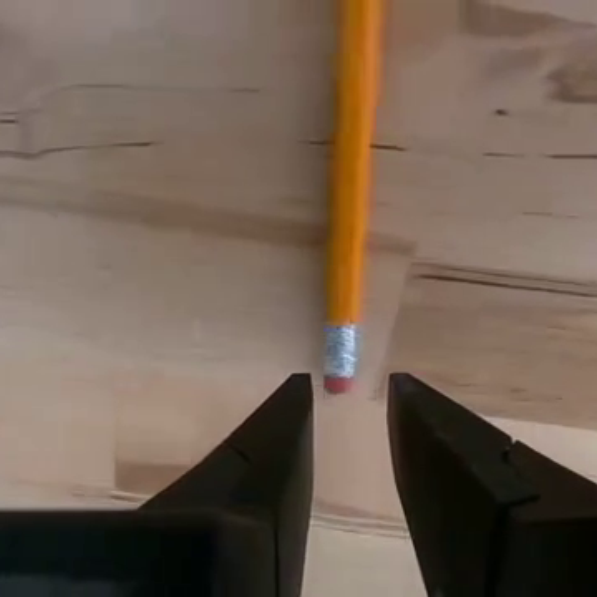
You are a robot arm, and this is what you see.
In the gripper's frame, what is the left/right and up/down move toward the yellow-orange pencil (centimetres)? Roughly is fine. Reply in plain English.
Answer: That's 0 centimetres to the left and 2 centimetres up.
